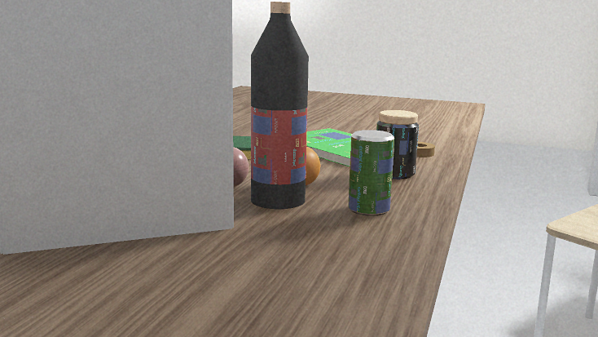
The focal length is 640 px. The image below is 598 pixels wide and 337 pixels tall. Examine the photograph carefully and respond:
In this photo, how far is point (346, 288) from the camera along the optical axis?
727 mm

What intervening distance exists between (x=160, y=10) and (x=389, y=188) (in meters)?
0.420

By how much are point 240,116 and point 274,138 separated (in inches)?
31.11

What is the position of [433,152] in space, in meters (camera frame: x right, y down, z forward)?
(0.288, -0.035, 1.350)

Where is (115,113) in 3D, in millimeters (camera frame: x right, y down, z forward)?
(-231, -70, 810)

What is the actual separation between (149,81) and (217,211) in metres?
0.202

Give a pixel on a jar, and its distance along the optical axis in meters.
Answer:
(403, 140), 1.145 meters

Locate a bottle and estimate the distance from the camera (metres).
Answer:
[279,113], 0.953 metres

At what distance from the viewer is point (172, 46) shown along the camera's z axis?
0.814 metres

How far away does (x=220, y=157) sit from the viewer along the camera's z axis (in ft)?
2.867

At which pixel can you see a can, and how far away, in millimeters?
(371, 172), 948 millimeters

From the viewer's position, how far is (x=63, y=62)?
30.49 inches

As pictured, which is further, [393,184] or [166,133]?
[393,184]

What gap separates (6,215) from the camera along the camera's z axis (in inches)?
31.31

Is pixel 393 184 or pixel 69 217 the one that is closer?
pixel 69 217

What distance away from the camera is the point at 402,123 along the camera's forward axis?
114.0cm

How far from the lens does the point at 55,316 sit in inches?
25.83

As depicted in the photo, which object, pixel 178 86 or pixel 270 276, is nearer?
pixel 270 276

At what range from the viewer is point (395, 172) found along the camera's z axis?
1160mm

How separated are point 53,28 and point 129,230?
10.69 inches
